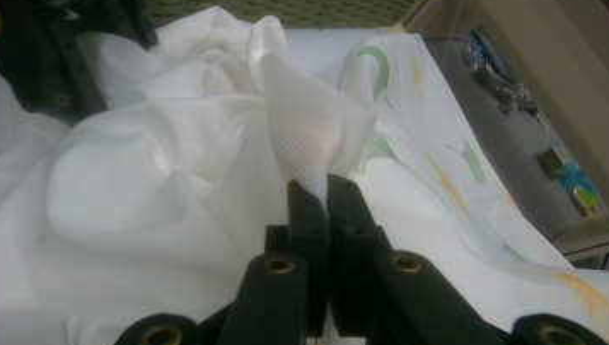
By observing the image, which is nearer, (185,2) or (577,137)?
(185,2)

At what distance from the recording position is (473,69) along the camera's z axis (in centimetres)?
229.2

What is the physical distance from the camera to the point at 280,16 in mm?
372

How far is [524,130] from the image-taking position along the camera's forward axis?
94.04 inches

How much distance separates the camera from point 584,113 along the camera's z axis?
1.548 metres

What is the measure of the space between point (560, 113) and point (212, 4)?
1730mm

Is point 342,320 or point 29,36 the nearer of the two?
point 342,320

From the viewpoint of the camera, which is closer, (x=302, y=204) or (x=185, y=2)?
(x=302, y=204)

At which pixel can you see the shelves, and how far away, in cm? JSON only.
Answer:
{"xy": [538, 77], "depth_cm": 163.2}

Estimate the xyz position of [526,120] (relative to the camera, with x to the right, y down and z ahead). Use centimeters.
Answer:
(141.5, -33.2, 244.7)

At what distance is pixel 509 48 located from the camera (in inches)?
67.16

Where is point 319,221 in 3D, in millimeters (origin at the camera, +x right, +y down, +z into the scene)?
(3, 11, 87)

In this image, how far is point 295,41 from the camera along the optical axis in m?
0.394

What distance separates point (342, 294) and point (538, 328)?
0.036 metres

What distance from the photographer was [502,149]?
2176 mm

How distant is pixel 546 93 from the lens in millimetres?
1626

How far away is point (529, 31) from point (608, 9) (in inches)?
9.90

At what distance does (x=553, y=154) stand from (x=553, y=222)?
1.575 ft
